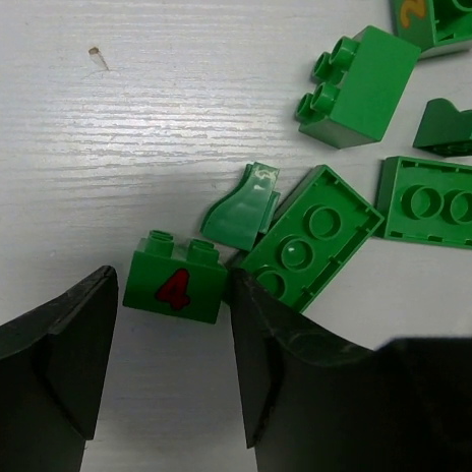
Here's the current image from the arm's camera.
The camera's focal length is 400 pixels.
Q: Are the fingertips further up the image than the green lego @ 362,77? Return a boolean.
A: False
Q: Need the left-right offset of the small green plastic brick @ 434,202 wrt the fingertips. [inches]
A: 4 inches to the right
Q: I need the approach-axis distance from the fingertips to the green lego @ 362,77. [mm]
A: 36 millimetres
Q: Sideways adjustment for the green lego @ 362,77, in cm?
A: 6 centimetres to the right
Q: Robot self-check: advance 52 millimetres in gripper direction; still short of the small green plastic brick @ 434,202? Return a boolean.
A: False
